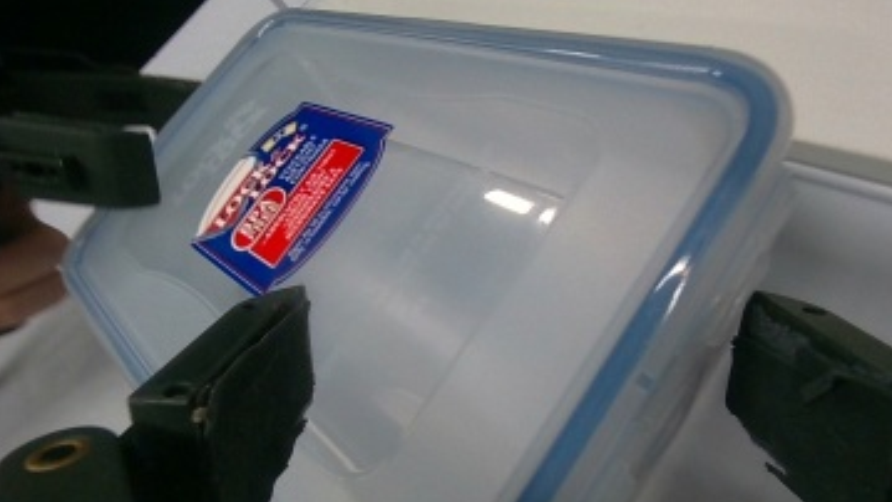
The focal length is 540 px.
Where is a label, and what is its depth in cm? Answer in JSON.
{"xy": [291, 192], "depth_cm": 13.5}
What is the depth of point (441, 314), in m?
0.099
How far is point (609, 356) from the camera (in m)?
0.082
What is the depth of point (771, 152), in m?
0.086
